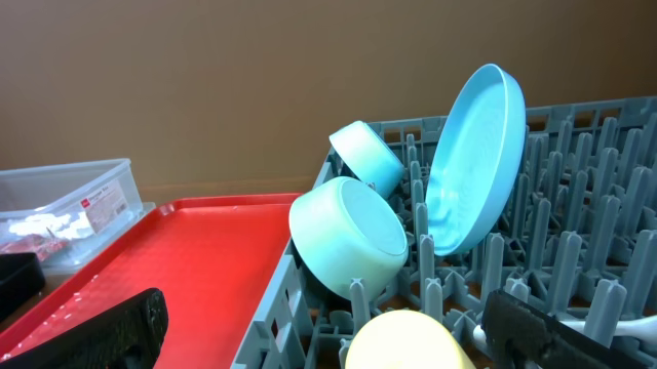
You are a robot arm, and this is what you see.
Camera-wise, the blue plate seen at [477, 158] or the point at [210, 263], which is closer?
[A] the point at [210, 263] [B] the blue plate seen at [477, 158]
[B]
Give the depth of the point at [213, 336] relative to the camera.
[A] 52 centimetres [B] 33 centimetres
[B]
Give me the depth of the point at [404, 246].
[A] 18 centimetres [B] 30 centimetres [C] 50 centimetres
[B]
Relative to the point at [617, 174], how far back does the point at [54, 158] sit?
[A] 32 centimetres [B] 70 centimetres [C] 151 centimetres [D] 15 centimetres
[A]
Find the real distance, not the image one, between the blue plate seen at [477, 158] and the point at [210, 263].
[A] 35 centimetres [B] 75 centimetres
[A]
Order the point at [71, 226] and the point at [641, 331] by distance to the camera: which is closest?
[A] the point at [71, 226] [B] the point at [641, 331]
[B]
